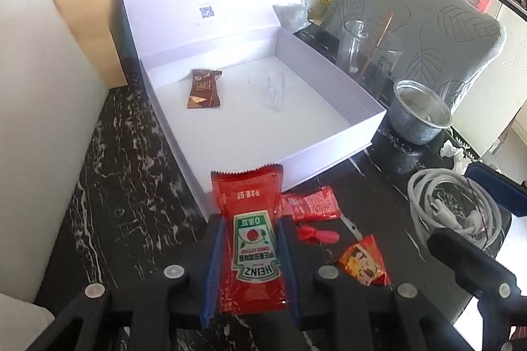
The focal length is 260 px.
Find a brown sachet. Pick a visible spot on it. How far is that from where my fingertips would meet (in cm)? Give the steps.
Where the fingertips would meet: at (251, 219), depth: about 13.1 cm
Brown sachet: at (203, 89), depth: about 34.1 cm
Ahead = object depth - fingertip depth = 34.1 - 13.1 = 21.0 cm
Right of the fingertips: about -6.3 cm
Down from the fingertips: about -11.6 cm
Straight-line distance = sqrt(ahead^2 + right^2 + down^2) = sqrt(21.0^2 + (-6.3)^2 + (-11.6)^2) = 24.8 cm
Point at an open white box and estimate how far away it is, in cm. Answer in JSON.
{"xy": [329, 149], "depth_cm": 25.8}
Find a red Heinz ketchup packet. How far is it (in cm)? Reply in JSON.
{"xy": [250, 244], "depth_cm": 11.6}
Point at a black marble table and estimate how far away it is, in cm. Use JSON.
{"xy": [123, 201], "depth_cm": 24.8}
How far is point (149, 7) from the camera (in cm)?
31.6
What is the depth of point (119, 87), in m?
0.36
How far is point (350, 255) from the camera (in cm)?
20.5
